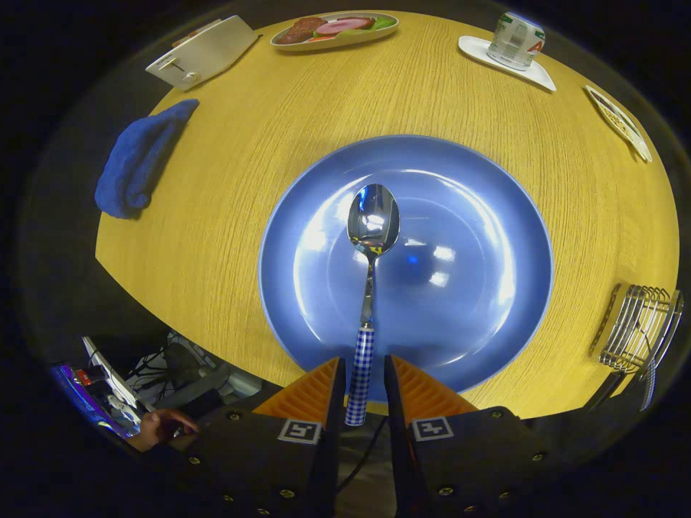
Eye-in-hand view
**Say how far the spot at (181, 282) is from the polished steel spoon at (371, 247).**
0.208 meters

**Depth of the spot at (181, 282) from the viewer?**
0.212 meters

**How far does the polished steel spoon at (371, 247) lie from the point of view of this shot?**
0.158 meters

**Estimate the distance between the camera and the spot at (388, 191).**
0.156 meters

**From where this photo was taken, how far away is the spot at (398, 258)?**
0.163 meters

